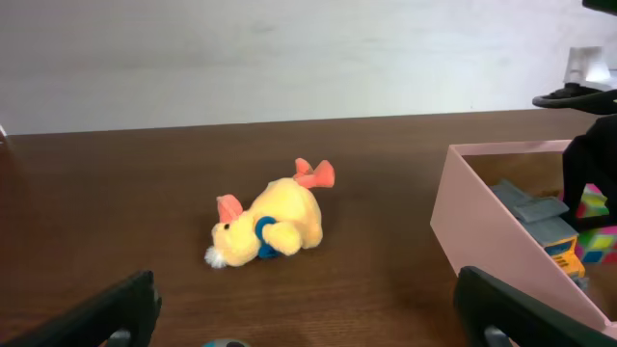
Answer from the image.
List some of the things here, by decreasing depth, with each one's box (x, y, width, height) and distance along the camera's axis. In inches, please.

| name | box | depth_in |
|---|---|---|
| yellow plush duck | [204, 158, 131, 110] | 12.0 |
| pink box | [431, 141, 186, 197] | 10.9 |

